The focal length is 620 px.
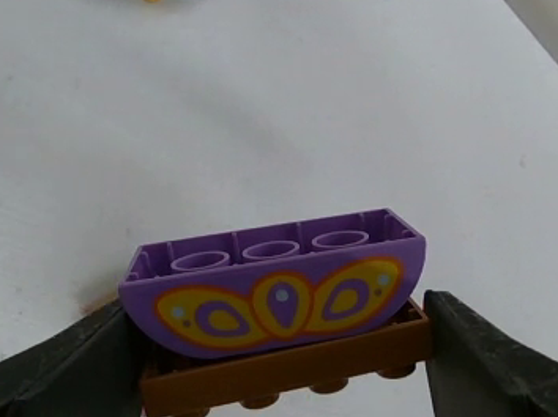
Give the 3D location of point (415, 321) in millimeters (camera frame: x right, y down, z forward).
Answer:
(29, 24, 128)

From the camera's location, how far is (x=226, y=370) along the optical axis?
123 millimetres

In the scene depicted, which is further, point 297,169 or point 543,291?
point 543,291

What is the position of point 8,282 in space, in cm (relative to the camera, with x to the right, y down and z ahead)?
(-12.4, 3.4, 28.7)

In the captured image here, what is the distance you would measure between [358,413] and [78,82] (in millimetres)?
279

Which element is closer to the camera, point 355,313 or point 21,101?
point 355,313

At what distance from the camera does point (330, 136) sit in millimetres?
453

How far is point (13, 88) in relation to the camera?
1.001 feet

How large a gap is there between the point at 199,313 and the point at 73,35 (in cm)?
25.4

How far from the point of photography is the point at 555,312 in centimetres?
65.4

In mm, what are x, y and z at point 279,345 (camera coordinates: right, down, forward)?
(0, 28, 125)

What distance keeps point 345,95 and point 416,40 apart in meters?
0.128

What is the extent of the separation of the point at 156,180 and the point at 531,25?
1.997 feet

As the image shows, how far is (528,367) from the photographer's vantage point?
0.298ft

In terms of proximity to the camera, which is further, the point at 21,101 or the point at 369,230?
the point at 21,101

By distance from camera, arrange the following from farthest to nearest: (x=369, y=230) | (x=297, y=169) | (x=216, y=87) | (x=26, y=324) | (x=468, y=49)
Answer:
(x=468, y=49) → (x=297, y=169) → (x=216, y=87) → (x=26, y=324) → (x=369, y=230)

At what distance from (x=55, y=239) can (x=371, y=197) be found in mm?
247

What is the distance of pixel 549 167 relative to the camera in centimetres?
70.4

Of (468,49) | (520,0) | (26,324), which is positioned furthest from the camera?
(520,0)

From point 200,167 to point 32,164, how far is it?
0.099 m

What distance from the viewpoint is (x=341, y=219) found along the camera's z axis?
148 mm

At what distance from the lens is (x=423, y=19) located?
569mm

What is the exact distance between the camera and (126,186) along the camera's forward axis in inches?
13.20
